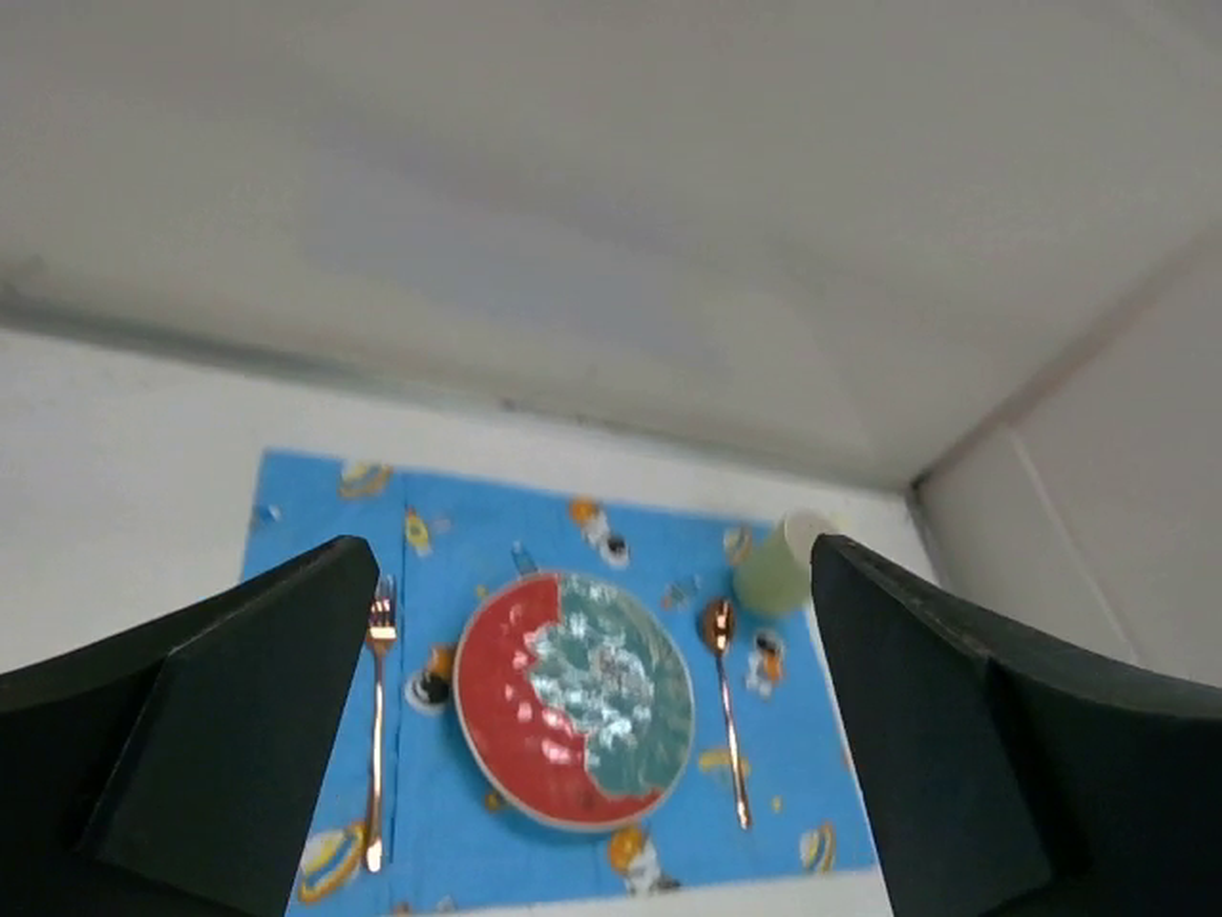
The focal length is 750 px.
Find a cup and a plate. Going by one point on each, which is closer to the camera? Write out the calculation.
Cup: pixel (774, 572), depth ≈ 73.5 cm
Plate: pixel (575, 705), depth ≈ 62.4 cm
Compare the depths: 62.4 < 73.5
Closer: plate
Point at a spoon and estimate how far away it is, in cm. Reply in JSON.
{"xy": [718, 612], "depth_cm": 76.2}
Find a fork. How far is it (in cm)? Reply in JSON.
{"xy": [384, 629], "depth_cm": 59.9}
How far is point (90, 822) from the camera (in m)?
0.069
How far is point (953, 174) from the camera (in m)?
0.662
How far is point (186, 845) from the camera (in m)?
0.085
